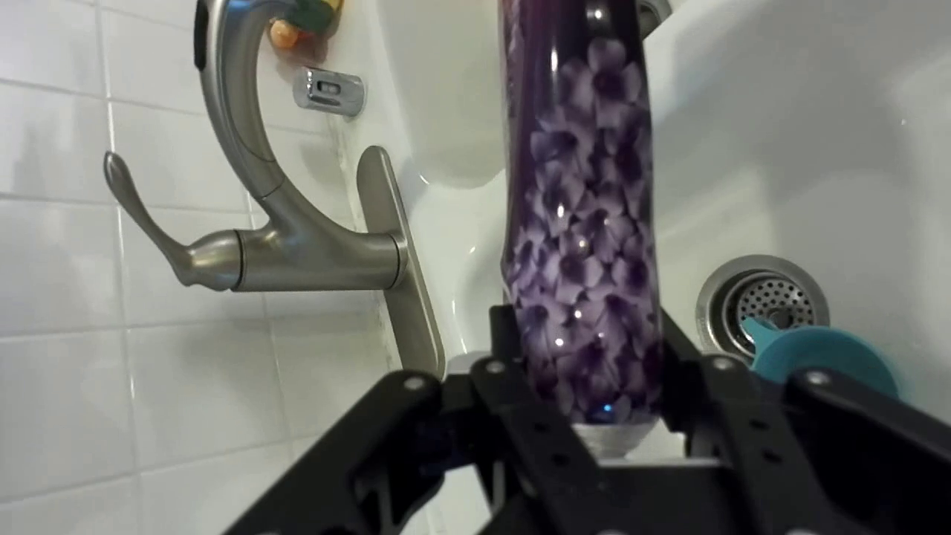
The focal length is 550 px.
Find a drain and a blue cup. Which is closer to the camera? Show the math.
Drain: at (766, 298), depth ≈ 44.8 cm
Blue cup: at (825, 354), depth ≈ 39.9 cm
Comparison: 39.9 < 44.8
Closer: blue cup
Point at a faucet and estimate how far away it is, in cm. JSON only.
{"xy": [319, 259], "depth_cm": 45.9}
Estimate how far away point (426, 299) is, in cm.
49.8
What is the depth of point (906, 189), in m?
0.378
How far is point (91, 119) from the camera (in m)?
0.481
